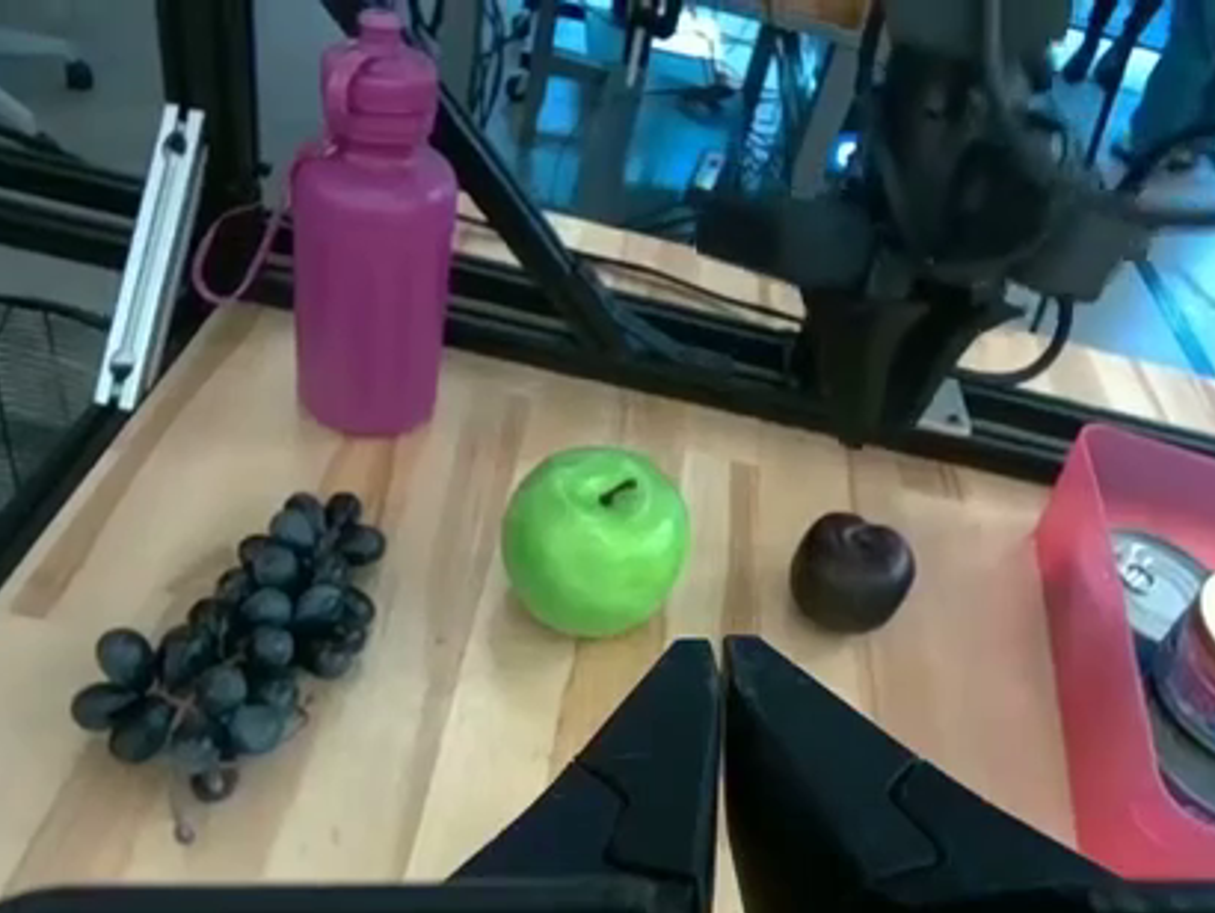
Does the green apple measure less than 10 centimetres from side to side?
[A] No
[B] Yes
Answer:
B
Along the viewing direction, how far away is the green apple?
[A] 19.4 centimetres
[B] 39.5 centimetres
Answer:
B
